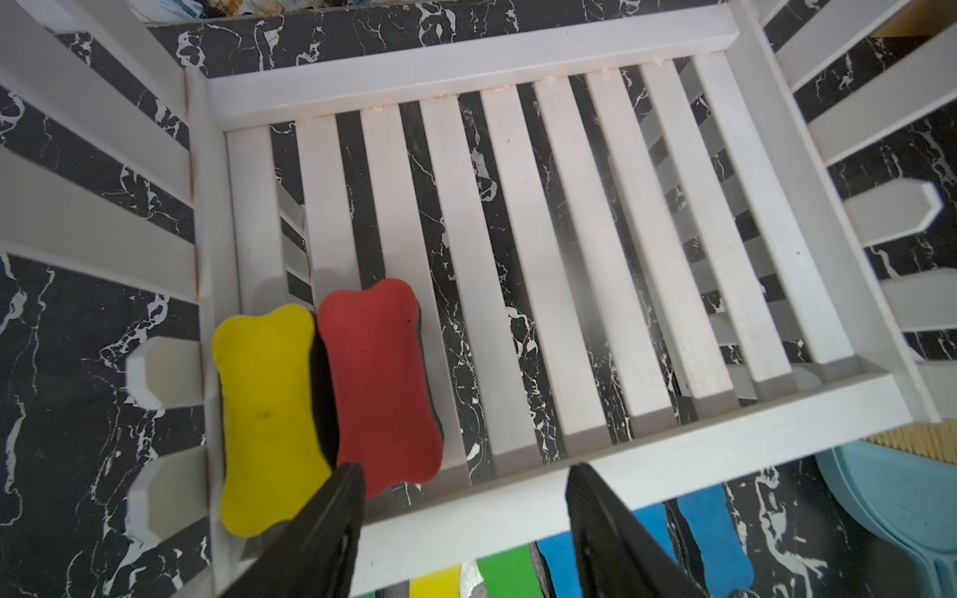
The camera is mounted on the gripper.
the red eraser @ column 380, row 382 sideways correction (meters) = left by 0.032
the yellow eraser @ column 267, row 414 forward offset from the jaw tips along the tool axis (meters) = 0.025
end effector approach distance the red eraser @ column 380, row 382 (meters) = 0.032
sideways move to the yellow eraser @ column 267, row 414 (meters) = left by 0.071
